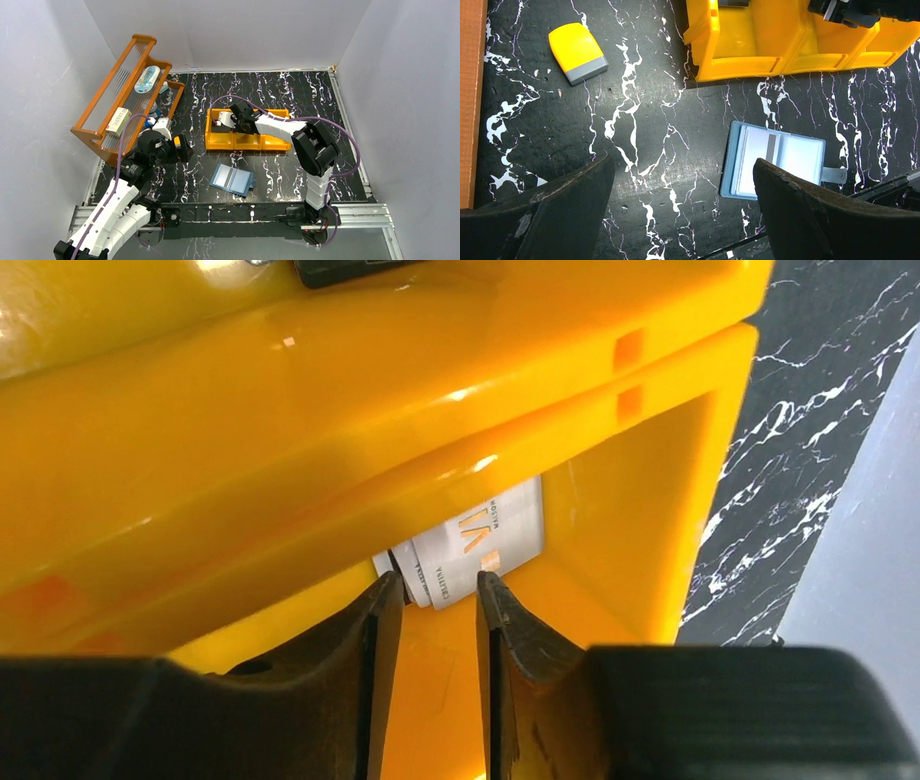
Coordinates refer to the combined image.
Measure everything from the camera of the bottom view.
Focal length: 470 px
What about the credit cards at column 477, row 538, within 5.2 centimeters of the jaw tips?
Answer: yes
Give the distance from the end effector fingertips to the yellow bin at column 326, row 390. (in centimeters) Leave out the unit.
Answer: 9.0
